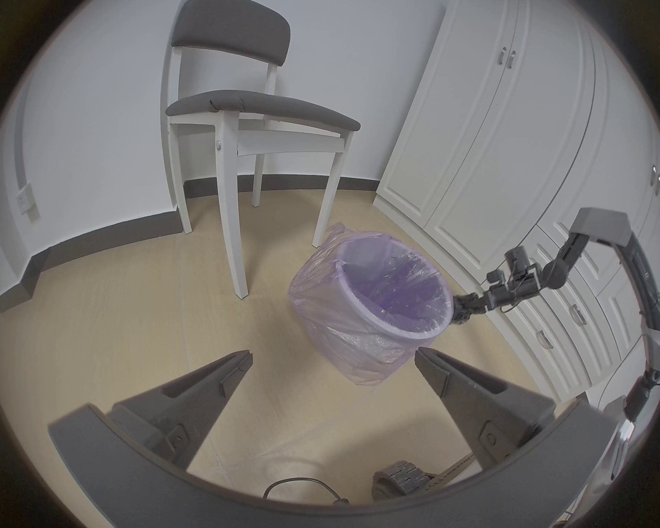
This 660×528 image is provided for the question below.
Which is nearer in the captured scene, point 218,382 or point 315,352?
point 218,382

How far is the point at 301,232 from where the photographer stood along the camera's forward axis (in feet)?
2.35

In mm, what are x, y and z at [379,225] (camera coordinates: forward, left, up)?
(944, -276, 217)

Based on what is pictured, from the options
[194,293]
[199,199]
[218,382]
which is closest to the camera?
[218,382]

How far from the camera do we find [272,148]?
261mm

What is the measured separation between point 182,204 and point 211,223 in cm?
15.7

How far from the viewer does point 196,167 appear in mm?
622

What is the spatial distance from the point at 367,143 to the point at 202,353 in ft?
4.29

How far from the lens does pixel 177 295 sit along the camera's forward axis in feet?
1.27

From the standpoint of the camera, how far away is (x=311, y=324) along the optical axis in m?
0.28

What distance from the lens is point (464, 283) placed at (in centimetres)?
73.6

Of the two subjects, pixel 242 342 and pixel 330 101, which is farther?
pixel 330 101

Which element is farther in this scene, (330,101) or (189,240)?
(330,101)

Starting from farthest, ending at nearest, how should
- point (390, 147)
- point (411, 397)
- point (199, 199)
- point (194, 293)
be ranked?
point (390, 147)
point (199, 199)
point (194, 293)
point (411, 397)

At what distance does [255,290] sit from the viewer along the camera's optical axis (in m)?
0.47

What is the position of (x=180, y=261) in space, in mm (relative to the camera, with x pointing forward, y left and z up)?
(462, 468, 12)

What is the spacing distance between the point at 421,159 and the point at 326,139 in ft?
2.22

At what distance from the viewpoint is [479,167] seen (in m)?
0.55

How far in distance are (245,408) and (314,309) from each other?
261 mm

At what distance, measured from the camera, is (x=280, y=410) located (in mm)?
289

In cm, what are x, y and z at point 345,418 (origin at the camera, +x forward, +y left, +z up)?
(30.4, -3.4, -32.7)

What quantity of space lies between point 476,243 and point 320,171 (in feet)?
3.01

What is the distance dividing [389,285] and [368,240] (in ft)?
0.39
